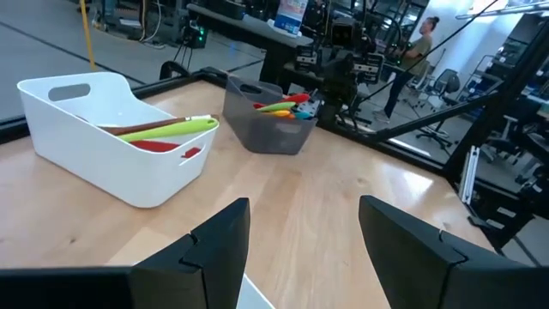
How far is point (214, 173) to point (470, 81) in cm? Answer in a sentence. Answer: The segment joining point (214, 173) and point (470, 81) has a length of 509.5 centimetres.
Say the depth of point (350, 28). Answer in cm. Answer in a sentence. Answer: The camera is separated from point (350, 28) by 54.9 centimetres.
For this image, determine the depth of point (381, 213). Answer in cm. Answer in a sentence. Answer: The depth at point (381, 213) is 8.7 centimetres.
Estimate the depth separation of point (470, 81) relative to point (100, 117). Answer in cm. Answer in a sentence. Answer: The camera's distance to point (470, 81) is greater than its distance to point (100, 117) by 386.0 centimetres.
